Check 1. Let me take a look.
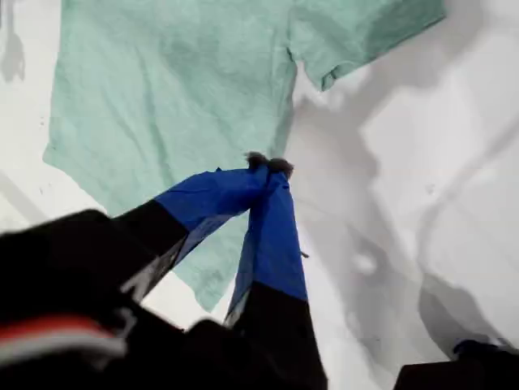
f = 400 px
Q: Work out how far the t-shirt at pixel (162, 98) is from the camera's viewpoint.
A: Approx. 34 cm
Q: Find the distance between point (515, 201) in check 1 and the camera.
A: Approx. 23 cm
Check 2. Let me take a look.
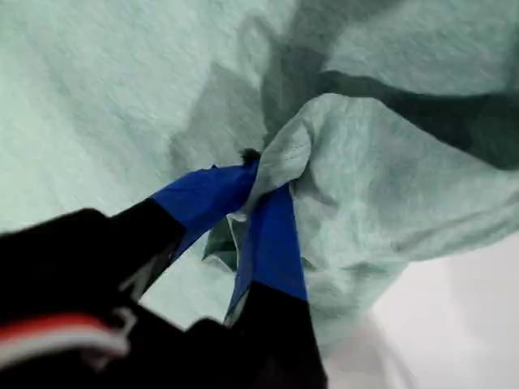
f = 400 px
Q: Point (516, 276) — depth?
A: Approx. 17 cm
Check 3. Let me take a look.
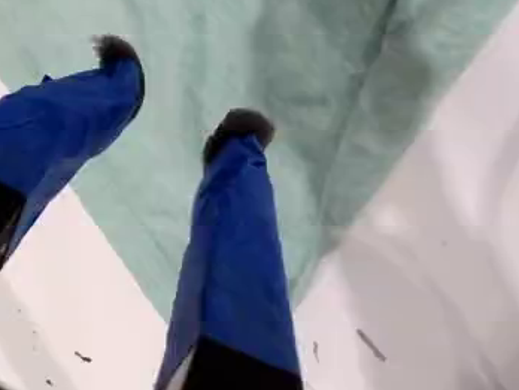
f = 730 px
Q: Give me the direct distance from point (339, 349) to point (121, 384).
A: Approx. 12 cm
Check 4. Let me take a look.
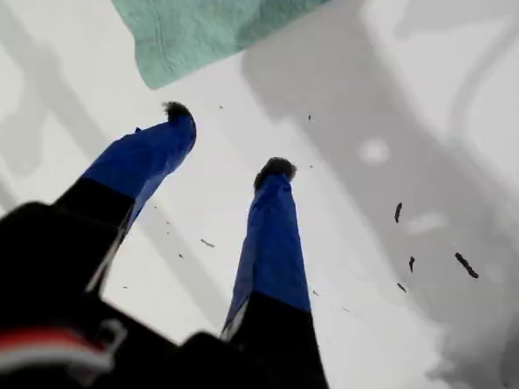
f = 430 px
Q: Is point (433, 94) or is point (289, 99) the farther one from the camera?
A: Point (289, 99)
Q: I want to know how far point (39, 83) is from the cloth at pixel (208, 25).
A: Approx. 16 cm
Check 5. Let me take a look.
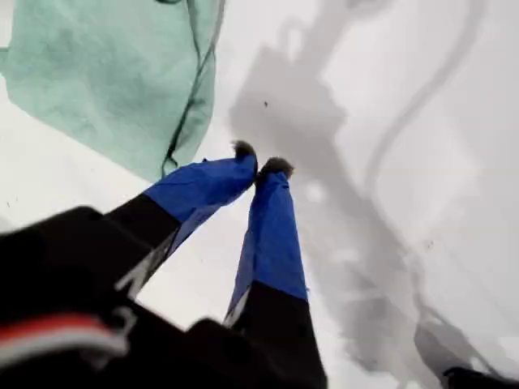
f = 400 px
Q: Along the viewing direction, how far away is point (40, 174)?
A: Approx. 41 cm
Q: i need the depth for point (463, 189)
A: Approx. 24 cm
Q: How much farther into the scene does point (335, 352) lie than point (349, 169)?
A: Approx. 4 cm
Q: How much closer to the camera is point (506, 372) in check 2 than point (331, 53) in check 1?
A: 7 cm
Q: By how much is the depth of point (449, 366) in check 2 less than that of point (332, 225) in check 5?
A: 9 cm
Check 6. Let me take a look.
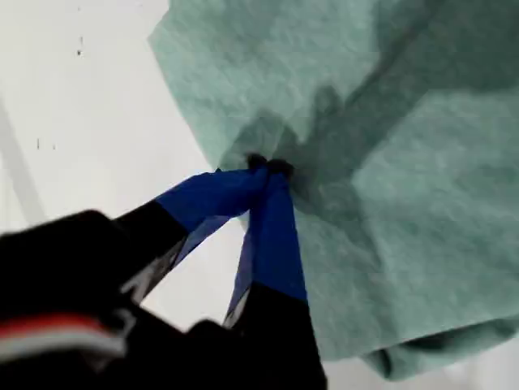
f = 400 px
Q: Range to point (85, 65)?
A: Approx. 26 cm
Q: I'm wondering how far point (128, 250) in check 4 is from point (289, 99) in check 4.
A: Approx. 19 cm
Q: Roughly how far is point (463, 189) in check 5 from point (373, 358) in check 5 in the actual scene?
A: Approx. 14 cm
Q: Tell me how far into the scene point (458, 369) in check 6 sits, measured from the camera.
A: Approx. 17 cm
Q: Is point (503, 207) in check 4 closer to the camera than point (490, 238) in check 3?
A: Yes
